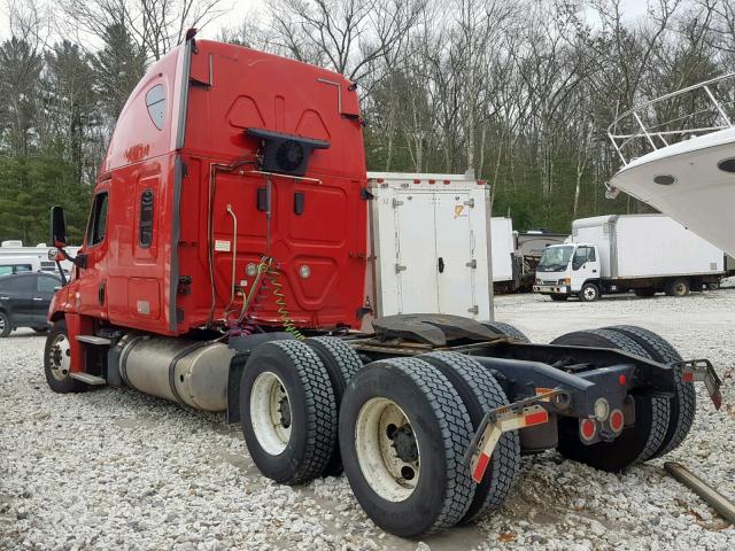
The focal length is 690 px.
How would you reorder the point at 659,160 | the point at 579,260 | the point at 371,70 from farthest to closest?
the point at 371,70 > the point at 579,260 > the point at 659,160

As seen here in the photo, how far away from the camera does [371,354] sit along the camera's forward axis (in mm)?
4922

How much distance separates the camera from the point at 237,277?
622 centimetres

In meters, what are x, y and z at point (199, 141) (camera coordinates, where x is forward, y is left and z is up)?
(6.01, 1.46, 1.16)

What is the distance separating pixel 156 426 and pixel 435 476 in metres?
3.83

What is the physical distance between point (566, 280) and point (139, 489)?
70.1 ft

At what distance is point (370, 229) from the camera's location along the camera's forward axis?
9297mm

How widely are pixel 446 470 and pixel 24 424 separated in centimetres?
490

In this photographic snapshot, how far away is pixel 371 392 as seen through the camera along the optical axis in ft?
12.4

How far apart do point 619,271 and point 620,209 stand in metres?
22.3

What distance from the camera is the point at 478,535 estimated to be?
142 inches

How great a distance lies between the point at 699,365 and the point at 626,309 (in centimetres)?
1706

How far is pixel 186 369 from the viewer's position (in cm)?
590

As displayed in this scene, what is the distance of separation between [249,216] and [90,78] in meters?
31.1

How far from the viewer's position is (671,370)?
3.92m

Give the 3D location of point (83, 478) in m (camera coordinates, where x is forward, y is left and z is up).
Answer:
(4.83, 1.98, -1.42)

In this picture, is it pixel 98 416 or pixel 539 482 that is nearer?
pixel 539 482

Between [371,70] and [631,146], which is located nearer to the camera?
[631,146]

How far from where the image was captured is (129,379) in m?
6.87

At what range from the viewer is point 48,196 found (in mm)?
34062

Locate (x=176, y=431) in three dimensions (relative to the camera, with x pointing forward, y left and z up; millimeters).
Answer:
(6195, 1713, -1394)

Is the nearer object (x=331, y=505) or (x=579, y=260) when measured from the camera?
(x=331, y=505)

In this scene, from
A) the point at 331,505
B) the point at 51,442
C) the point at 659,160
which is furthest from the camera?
the point at 659,160
